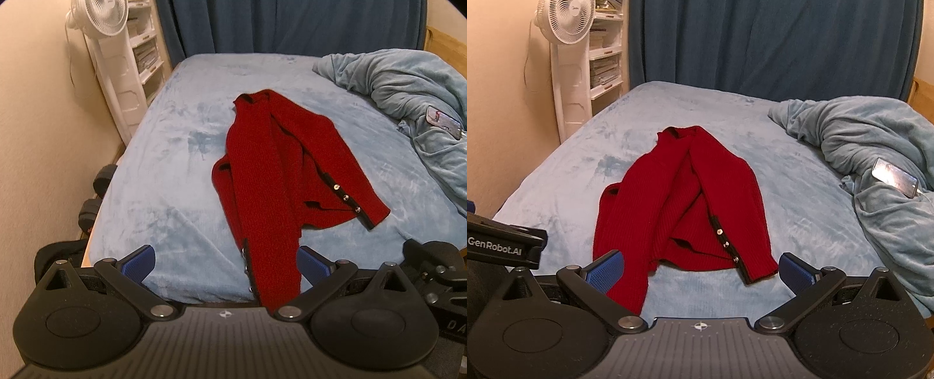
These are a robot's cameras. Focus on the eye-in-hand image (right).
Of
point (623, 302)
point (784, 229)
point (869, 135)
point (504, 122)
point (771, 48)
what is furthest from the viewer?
point (771, 48)

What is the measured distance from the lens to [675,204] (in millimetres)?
513

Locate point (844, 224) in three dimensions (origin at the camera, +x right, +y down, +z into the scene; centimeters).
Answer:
(41.4, 9.9, 59.4)

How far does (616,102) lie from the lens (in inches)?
45.55

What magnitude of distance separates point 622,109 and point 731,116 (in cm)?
54.7

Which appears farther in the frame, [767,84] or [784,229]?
[767,84]

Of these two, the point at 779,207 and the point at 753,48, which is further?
the point at 753,48

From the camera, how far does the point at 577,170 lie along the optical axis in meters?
0.630

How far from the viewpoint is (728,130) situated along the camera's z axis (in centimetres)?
101.3

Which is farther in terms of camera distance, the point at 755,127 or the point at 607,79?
the point at 607,79

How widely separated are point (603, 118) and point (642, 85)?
0.617 metres

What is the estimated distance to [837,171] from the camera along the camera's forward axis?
85.1cm

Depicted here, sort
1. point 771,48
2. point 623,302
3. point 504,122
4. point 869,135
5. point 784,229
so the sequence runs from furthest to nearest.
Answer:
point 771,48, point 504,122, point 869,135, point 784,229, point 623,302

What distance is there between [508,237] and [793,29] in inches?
66.74

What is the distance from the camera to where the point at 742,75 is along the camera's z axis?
4.936 ft

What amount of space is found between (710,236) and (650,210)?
134 mm

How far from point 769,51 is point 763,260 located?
1.411m

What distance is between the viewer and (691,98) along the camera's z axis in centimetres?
135.3

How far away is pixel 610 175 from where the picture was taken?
0.622 metres

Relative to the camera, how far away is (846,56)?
4.019ft

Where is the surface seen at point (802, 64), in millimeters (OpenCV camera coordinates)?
(679, -844, 1336)

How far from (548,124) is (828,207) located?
145.0 cm

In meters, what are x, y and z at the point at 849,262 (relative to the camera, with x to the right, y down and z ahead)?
(0.367, 0.178, 0.484)
